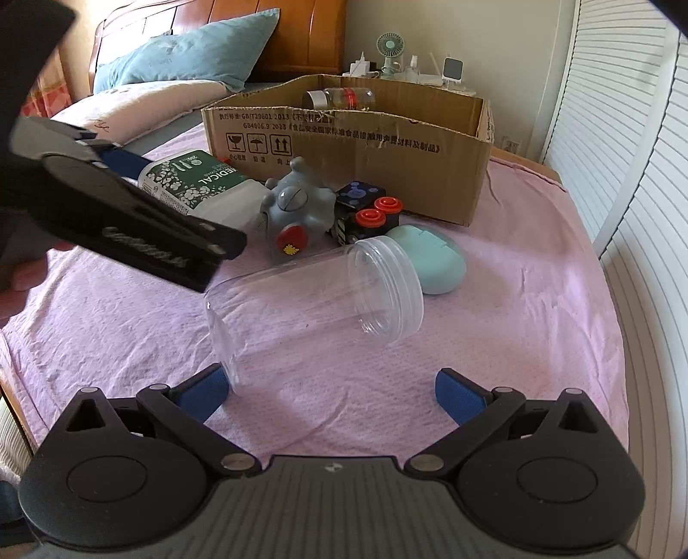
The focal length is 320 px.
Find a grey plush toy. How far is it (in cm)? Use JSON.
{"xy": [297, 206], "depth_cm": 17.8}
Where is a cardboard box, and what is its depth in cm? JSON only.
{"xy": [424, 144], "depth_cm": 19.9}
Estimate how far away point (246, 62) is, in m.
0.861
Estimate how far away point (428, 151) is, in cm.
20.1
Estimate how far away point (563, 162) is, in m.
0.778
